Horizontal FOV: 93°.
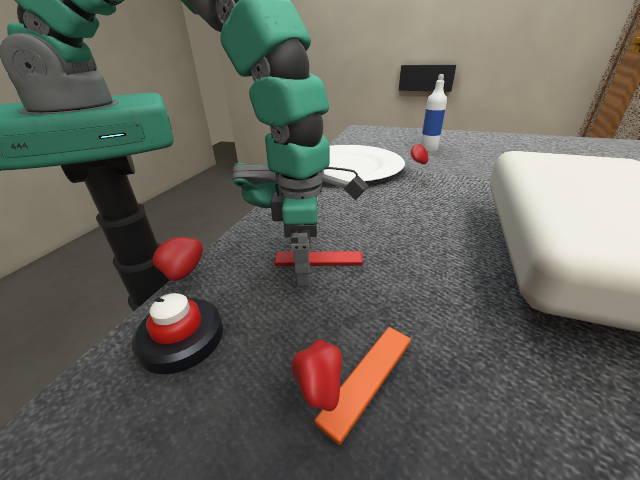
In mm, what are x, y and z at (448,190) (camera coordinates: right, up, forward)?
(323, 124, 763)

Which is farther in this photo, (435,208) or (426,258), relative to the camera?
(435,208)

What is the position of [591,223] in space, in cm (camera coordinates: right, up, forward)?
(31.4, 1.9, 35.1)

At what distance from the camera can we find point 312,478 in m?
0.26

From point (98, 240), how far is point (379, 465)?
2.57 m

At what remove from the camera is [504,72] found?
199.3cm

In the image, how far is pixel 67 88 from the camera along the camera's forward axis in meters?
0.61

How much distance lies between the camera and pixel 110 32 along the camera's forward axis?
7.323 ft

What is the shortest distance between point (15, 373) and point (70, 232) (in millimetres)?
1193

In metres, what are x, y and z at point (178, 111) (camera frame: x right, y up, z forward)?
(-1.371, 1.245, 2.940)

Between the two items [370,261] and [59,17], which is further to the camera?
[59,17]

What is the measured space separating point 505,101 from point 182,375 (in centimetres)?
249.3

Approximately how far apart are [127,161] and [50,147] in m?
0.17

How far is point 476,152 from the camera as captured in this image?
1.02 metres

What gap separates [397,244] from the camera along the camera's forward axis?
56.5 cm

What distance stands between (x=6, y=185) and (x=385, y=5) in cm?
263.0

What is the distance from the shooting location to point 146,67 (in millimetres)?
2548

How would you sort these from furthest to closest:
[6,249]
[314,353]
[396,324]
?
[6,249] → [396,324] → [314,353]

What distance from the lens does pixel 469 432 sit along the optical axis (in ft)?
0.95

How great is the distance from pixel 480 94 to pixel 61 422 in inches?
100.45

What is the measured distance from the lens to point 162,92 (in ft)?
8.97

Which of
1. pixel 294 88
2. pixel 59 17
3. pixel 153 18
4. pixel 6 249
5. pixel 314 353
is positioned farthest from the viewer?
pixel 153 18

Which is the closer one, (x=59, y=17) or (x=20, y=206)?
(x=59, y=17)
